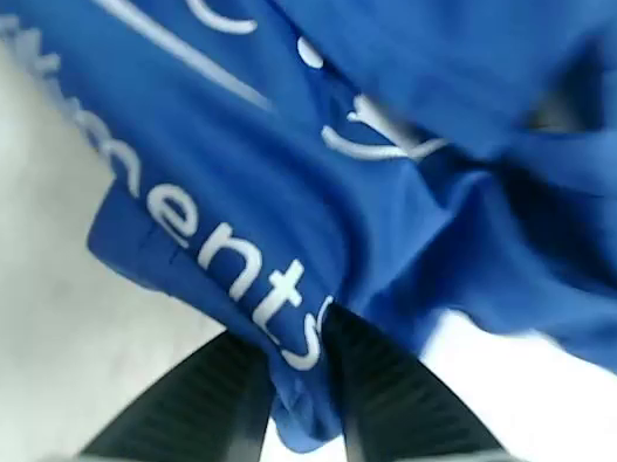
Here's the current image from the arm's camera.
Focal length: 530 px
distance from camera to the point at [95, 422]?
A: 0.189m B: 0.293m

A

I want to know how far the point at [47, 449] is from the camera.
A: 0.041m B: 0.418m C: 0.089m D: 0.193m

D

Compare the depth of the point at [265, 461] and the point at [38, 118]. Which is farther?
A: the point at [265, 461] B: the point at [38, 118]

A

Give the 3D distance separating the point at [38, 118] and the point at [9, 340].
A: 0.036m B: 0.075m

B

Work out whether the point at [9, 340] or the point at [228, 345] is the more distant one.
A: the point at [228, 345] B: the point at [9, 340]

B

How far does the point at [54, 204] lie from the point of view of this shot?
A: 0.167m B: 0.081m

A

